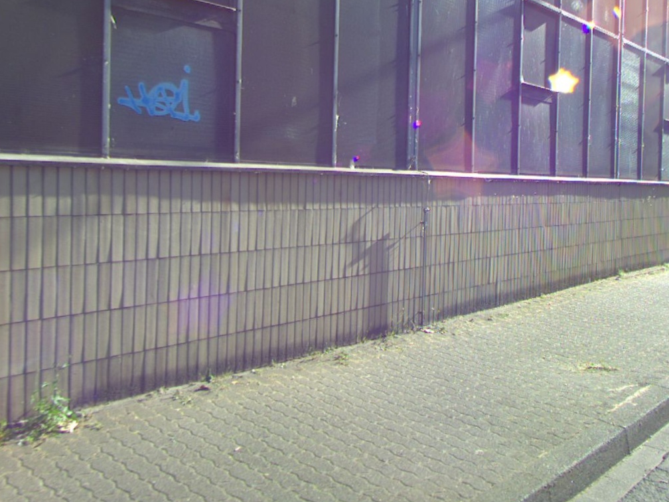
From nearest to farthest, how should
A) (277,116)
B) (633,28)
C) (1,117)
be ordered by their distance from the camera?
(1,117)
(277,116)
(633,28)

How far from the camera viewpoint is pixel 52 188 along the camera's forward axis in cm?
331

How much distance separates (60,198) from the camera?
11.0ft

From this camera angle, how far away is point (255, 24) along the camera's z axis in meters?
4.40

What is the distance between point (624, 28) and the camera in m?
9.27

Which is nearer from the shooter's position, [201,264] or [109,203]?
[109,203]

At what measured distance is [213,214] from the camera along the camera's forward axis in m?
4.12

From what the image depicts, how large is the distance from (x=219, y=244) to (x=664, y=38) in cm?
956

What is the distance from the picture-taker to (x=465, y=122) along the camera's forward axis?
6523 mm

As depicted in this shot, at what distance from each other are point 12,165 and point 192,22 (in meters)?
1.48

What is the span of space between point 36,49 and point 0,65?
23 centimetres

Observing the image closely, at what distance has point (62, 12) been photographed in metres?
3.39

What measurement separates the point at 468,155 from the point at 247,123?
2825mm

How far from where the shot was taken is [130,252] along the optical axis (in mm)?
3693

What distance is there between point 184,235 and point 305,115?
144 centimetres

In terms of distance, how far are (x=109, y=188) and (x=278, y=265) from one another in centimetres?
140

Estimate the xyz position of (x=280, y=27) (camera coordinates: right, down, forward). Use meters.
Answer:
(-0.39, -1.52, 4.55)

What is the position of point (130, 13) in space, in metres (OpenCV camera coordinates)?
(-1.20, -1.34, 3.69)

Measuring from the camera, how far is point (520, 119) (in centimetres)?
727

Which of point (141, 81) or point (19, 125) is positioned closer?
point (19, 125)

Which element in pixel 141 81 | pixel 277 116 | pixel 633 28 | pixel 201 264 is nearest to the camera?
pixel 141 81

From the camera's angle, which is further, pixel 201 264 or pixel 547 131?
pixel 547 131

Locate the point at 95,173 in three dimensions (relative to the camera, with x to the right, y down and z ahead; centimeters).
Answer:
(-130, -40, 348)
